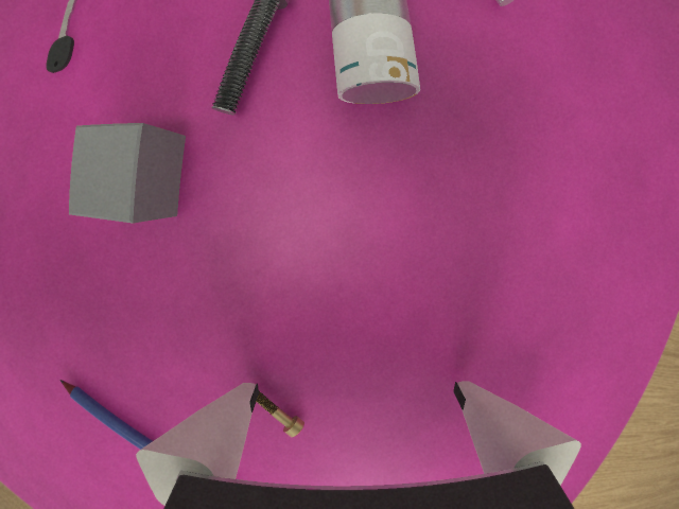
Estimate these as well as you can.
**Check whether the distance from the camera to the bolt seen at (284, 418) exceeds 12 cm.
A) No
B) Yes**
B

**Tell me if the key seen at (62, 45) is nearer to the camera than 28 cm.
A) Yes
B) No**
A

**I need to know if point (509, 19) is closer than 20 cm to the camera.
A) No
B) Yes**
B

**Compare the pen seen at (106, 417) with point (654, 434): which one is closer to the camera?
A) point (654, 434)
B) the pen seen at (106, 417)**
B

